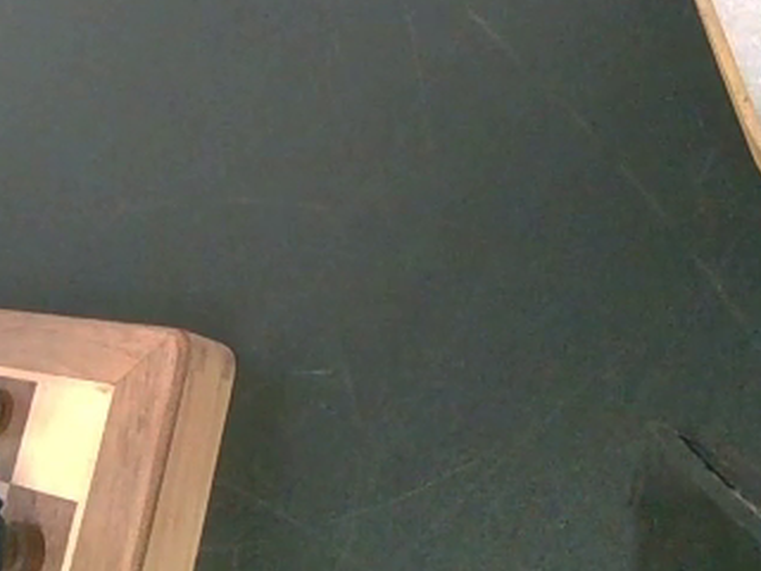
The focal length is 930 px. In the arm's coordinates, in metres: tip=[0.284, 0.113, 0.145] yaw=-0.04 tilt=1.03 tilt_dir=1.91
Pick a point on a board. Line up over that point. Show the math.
Board: pixel (103, 455)
Spot straight below the gripper: (653, 561)
Error right in the picture ≈ -0.141 m
Error up in the picture ≈ 0.032 m
Picture right, in the arm's axes = (cos(yaw), sin(yaw)) = (cos(-0.04), sin(-0.04)) = (0.999, -0.040)
Picture up, in the arm's axes = (-sin(yaw), cos(yaw)) = (0.040, 0.999)
Move = error right × picture right + error up × picture up = -0.141 × (0.999, -0.040) + 0.032 × (0.040, 0.999) = (-0.140, 0.038) m
New position = tip + move = (0.284, 0.113) + (-0.140, 0.038) = (0.144, 0.151) m
Distance to move = √((-0.140)² + 0.038²) = 0.145 m
Already lined up (within 0.02 m)? 0.145 ≥ 0.02, so no
